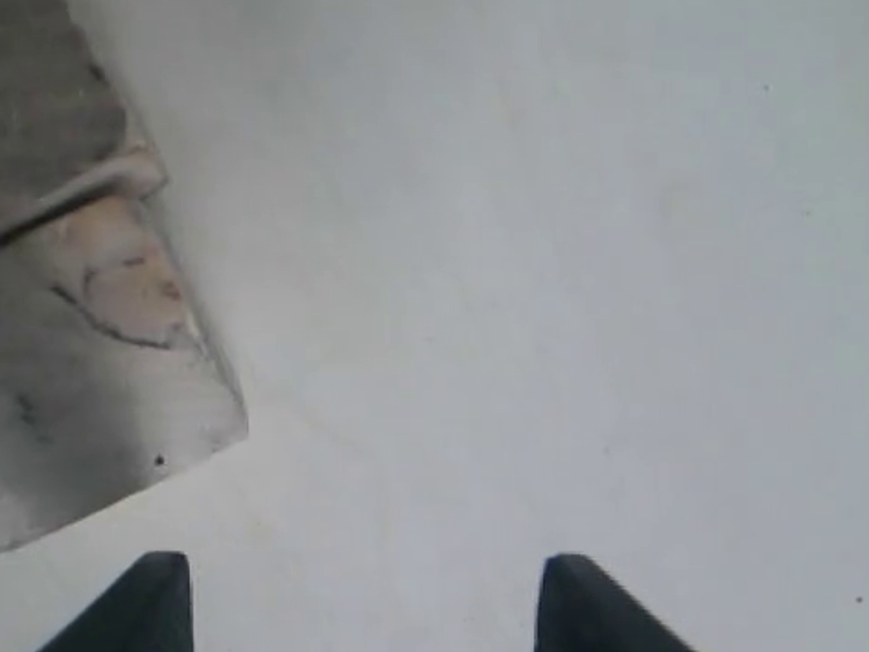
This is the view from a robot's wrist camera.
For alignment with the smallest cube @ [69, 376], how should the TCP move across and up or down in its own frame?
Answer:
Left: 3.9cm / up: 2.8cm.
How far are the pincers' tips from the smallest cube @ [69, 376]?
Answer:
Approx. 5.0cm.
